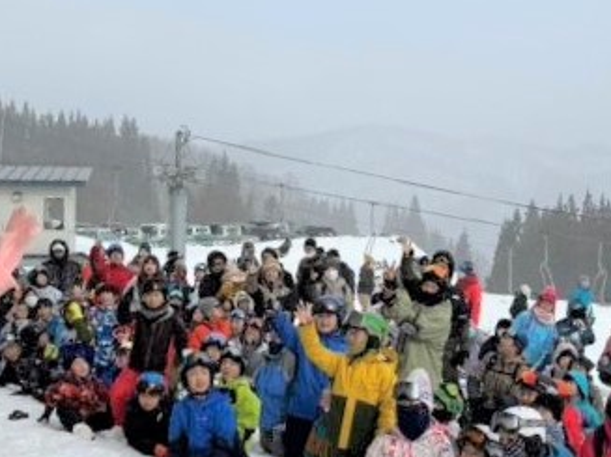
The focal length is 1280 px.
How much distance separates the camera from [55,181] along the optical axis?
121 ft

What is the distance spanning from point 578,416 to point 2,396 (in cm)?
629

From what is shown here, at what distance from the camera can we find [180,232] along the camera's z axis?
26.4 m

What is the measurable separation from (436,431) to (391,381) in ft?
2.92

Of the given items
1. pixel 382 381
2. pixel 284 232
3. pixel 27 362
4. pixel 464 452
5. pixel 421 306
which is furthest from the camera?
pixel 284 232

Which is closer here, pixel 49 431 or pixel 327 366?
pixel 327 366

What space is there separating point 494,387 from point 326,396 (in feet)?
6.26

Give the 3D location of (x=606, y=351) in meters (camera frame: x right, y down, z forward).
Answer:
(3.44, 1.41, 14.53)

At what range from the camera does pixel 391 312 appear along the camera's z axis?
40.5 feet

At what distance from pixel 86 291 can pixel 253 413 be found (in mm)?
5086

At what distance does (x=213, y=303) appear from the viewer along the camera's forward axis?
13.2 meters

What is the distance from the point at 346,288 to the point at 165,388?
177 inches

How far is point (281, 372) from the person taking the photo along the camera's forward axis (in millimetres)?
11980

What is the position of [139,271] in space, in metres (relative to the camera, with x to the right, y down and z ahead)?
(-1.86, 0.48, 14.51)

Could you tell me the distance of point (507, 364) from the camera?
11033 millimetres

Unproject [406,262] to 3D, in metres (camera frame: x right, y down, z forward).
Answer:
(1.12, 0.37, 14.15)

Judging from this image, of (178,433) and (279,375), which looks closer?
(178,433)

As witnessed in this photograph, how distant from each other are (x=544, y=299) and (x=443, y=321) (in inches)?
138

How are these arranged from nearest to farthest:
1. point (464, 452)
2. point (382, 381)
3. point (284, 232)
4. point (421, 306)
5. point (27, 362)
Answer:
point (464, 452) → point (382, 381) → point (421, 306) → point (27, 362) → point (284, 232)

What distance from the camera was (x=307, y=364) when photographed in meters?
9.96

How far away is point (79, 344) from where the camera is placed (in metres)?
12.9

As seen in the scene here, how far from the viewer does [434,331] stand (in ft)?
36.4

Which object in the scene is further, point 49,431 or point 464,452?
point 49,431
